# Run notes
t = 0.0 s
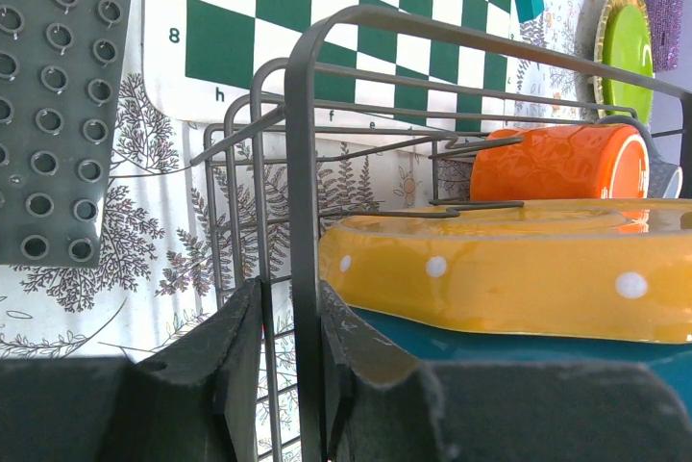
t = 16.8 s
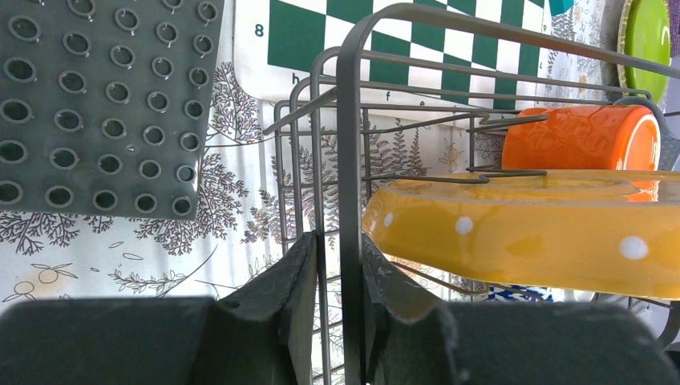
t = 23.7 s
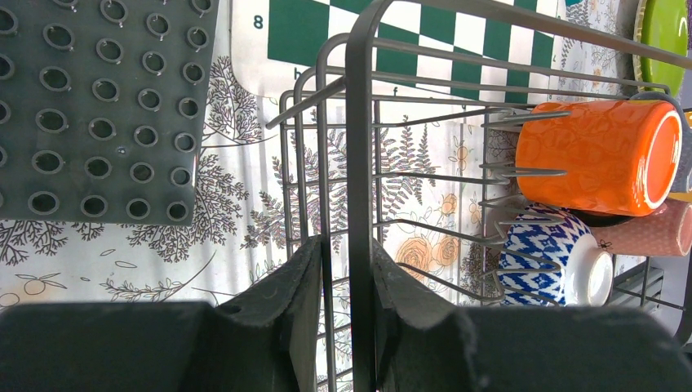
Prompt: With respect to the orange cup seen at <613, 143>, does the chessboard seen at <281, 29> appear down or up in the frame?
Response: Up.

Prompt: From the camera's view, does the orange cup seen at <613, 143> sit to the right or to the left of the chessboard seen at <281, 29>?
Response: Right.

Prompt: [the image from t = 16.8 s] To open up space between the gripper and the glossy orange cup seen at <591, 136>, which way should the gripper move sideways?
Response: Left.

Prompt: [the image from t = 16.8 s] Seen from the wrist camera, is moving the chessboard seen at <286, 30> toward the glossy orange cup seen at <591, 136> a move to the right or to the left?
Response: Right.

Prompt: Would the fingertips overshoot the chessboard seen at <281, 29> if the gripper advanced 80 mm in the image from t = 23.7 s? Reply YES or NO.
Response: NO.

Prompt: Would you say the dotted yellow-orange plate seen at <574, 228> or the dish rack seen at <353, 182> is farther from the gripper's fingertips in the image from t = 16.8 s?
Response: The dotted yellow-orange plate.

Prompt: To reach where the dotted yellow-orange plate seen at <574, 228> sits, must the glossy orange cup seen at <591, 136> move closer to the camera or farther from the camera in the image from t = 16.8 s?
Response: Closer.

